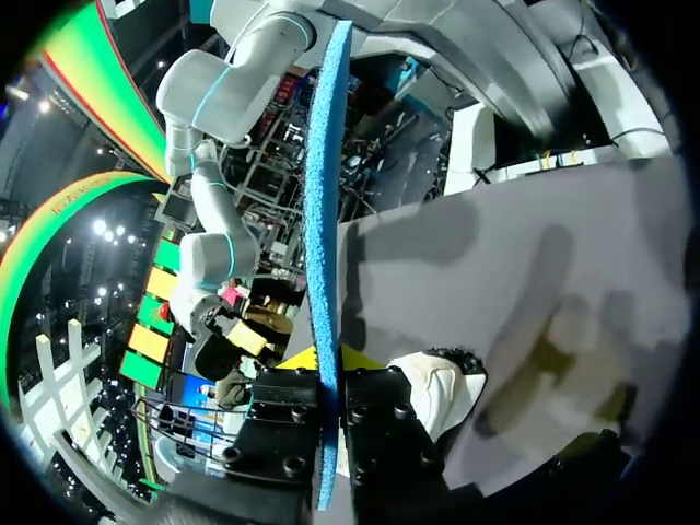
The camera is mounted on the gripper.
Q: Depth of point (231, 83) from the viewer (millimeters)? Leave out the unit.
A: 236
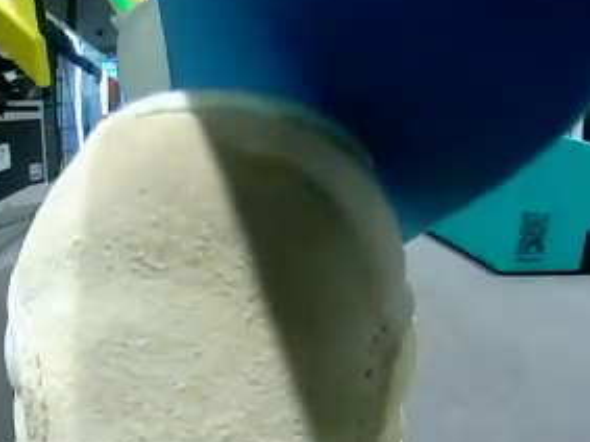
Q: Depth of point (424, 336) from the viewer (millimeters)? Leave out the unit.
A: 258
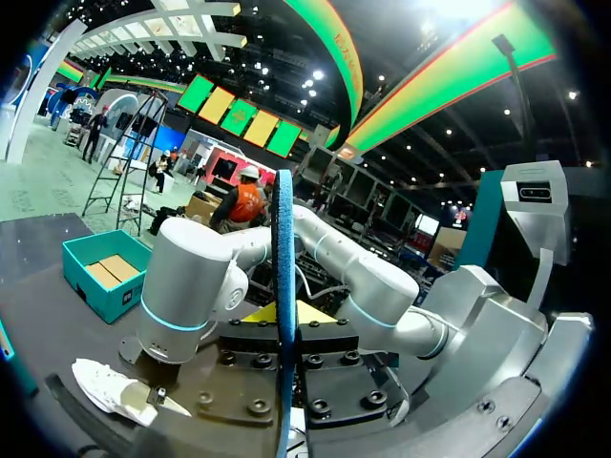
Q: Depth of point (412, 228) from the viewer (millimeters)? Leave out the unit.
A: 2435
